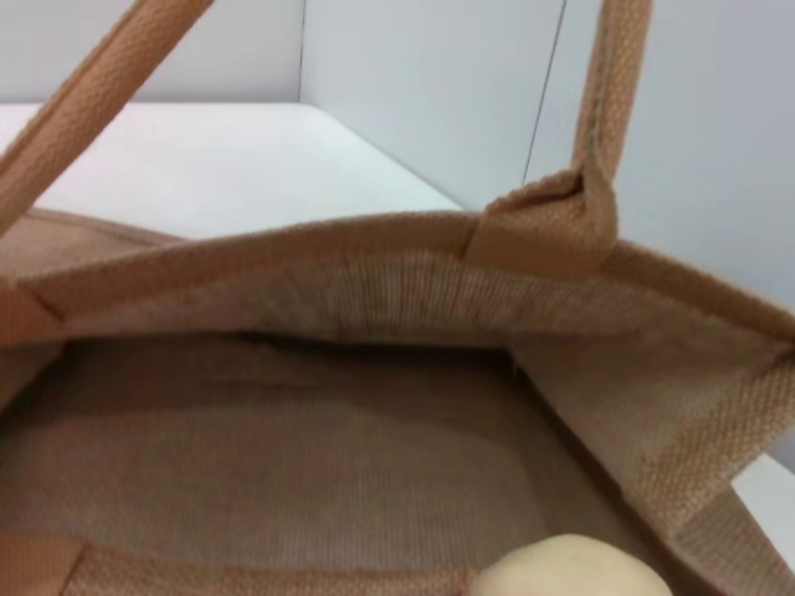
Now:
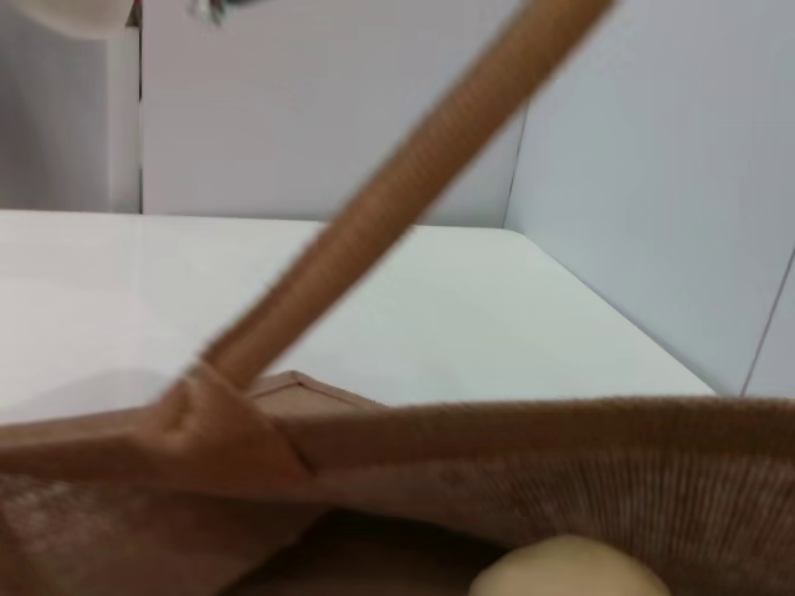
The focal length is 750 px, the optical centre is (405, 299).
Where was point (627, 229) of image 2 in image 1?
[409, 85]
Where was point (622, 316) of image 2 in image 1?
[412, 172]
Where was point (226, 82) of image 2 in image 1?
out of view
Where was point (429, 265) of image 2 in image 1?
[217, 138]
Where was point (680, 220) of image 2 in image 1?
[452, 68]
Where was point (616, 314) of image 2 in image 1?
[406, 172]
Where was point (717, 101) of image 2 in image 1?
out of view
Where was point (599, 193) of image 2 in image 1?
[381, 52]
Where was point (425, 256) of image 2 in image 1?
[213, 130]
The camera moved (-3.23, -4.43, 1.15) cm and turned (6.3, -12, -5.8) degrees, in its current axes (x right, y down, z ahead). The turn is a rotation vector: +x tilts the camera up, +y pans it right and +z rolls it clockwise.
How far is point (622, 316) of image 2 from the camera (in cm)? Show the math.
Match in image 1: (412, 172)
Lens distortion: small
Without the rotation = (412, 172) rotated by (-6.3, 12, 5.8) degrees = (579, 263)
Disparity in y = 263 - 316 = -53 px
Pixels from centre = 263 - 299 = -36 px
Depth = (focal length × move down - pixels from centre × move ahead) / disparity = (750 × (-4.43) - (-36) × 1.15) / (-53) = (-3322.5 - (-41.4)) / (-53) = -3281.1 / (-53) = 61.9 cm
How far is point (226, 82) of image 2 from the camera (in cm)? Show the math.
Match in image 1: out of view, so can't triangulate
Depth ≈ 68.1 cm
